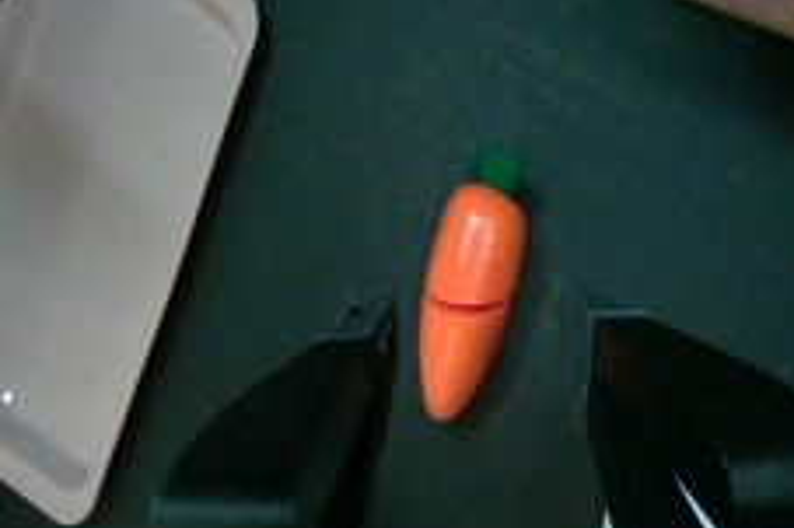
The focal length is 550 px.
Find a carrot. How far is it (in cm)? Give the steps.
Pixel: (480, 239)
Endpoints: (429, 277), (507, 296)
Span in the image = √((507 − 429)² + (296 − 277)²) = 80 px
Physical span ≈ 3.1 cm
Distance = focal length × physical span / span in the image = 550 × 3.1 / 80 = 21.3 cm
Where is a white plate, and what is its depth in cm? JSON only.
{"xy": [127, 50], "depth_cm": 30.3}
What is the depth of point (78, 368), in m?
0.30
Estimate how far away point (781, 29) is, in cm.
21.6
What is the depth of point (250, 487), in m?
0.07
